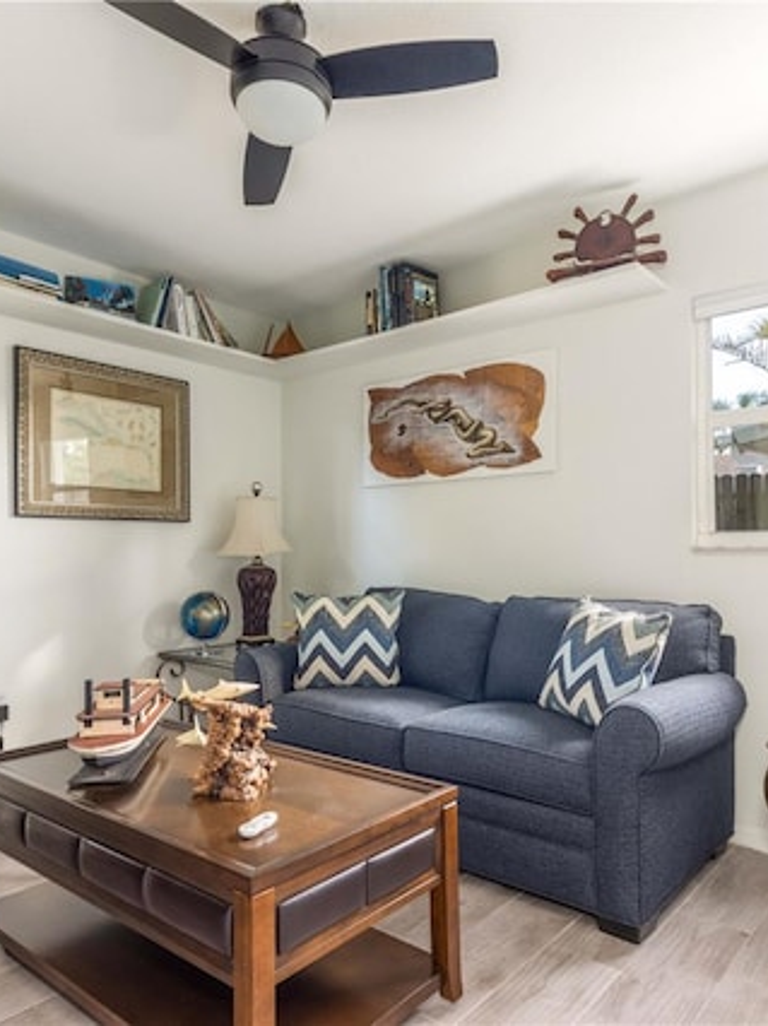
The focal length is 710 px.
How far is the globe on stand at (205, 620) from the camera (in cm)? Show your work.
Endpoints: (205, 590), (205, 643)
Physical size: about 27.4 cm
Apparent size = 643 - 590 = 53 px
Depth = focal length * physical size / apparent size = 710 * 27.4 / 53 = 367.1 cm
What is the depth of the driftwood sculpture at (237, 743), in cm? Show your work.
Endpoints: (233, 699), (233, 801)
Physical size: about 23.7 cm
Apparent size = 801 - 699 = 102 px
Depth = focal length * physical size / apparent size = 710 * 23.7 / 102 = 165.0 cm
